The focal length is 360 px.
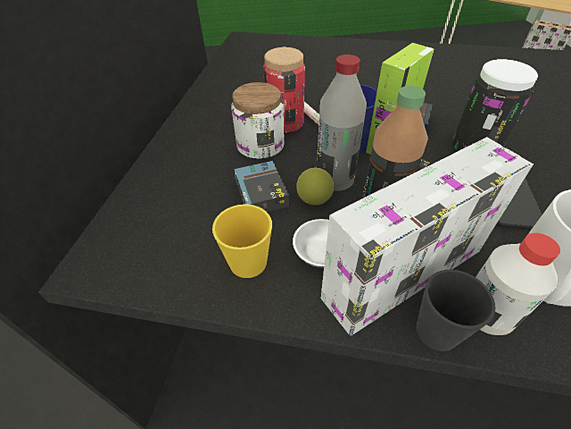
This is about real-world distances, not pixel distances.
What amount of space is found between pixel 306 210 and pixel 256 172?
0.333 feet

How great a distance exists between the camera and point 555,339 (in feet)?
1.347

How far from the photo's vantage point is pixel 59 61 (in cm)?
57.1

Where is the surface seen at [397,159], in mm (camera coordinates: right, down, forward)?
(139, -68, 447)

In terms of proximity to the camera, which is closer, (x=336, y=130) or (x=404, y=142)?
(x=404, y=142)

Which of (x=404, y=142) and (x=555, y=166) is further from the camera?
(x=555, y=166)

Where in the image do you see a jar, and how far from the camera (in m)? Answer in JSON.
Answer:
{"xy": [258, 120], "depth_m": 0.577}

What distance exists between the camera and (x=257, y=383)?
1.115 m

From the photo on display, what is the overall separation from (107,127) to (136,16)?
248 millimetres

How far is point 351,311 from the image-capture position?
383mm

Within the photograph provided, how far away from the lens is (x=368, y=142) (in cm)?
63.0

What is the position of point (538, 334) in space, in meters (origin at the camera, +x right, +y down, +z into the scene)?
(0.291, 0.138, 0.414)

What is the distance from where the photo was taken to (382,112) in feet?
1.891

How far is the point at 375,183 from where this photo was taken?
19.37 inches

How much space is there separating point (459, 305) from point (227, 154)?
444mm

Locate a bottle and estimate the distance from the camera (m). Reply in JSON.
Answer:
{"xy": [342, 123], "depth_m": 0.491}

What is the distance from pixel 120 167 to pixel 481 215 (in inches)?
26.83

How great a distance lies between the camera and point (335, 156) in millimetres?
533

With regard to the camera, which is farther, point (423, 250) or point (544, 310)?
point (544, 310)
